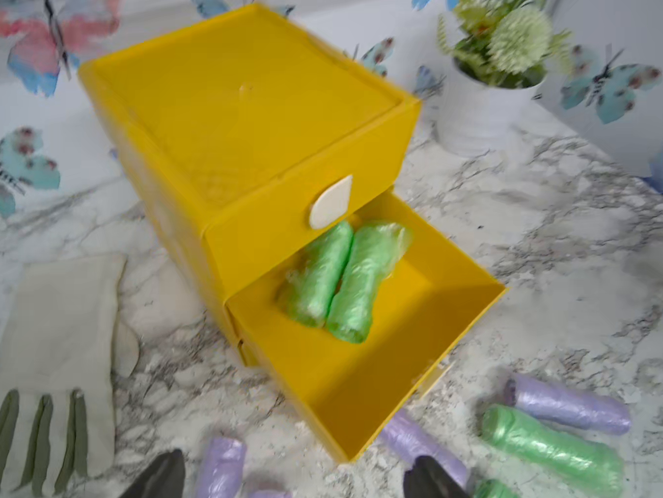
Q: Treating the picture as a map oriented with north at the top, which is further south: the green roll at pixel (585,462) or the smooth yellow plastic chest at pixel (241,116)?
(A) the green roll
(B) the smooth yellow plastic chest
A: A
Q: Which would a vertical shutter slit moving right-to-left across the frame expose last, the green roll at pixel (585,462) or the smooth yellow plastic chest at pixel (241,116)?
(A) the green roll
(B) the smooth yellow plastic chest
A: B
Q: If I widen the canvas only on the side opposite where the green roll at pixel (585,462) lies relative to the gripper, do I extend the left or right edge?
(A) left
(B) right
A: A
